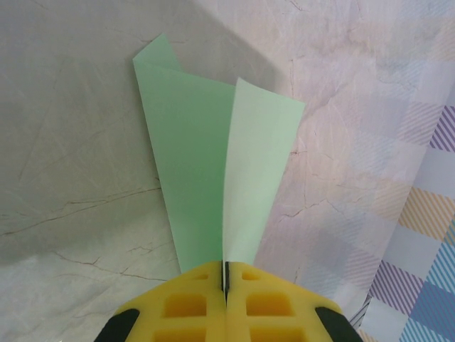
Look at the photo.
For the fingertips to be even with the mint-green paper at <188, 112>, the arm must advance 3.4 centimetres.
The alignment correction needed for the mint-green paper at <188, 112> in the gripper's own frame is 1.3 centimetres left and 4.7 centimetres up.
